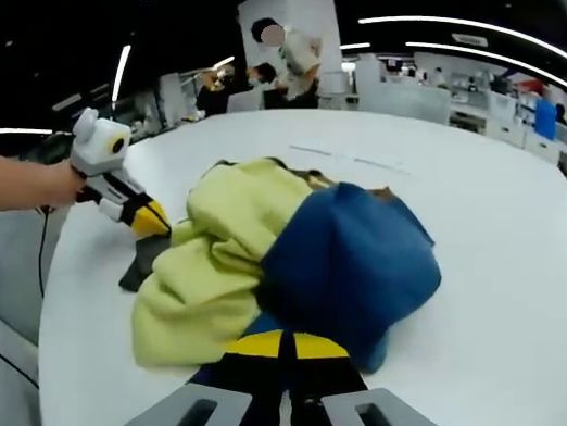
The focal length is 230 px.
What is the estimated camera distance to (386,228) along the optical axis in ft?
0.395

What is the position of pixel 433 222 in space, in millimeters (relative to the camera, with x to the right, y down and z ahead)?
(167, 9, 217)

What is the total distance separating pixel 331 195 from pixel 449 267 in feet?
0.450

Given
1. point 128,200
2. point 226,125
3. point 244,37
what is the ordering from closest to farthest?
point 128,200 → point 226,125 → point 244,37

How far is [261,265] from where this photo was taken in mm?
138

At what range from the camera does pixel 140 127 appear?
172.25 inches

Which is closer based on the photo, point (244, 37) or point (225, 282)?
point (225, 282)

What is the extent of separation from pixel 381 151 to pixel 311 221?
0.372 m

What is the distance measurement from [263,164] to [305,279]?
0.213 meters

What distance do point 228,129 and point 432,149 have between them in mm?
734

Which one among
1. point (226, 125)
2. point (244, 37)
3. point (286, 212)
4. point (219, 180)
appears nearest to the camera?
point (286, 212)

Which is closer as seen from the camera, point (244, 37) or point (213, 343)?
point (213, 343)

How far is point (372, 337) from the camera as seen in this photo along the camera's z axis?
10.1 centimetres

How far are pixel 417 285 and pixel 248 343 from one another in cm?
8.8

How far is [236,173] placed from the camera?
0.221 metres

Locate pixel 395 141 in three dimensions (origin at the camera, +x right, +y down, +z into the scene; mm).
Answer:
(261, -167, 473)

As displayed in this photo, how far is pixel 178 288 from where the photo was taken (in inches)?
5.04

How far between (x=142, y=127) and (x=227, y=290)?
5.742m

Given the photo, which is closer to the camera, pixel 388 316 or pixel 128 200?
pixel 388 316

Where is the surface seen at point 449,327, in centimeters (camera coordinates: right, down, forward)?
(11.7, 7.9, 11.6)

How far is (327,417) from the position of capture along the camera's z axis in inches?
1.75

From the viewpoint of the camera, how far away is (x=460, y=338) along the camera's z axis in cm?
10.5

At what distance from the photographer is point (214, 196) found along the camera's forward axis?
0.176 metres
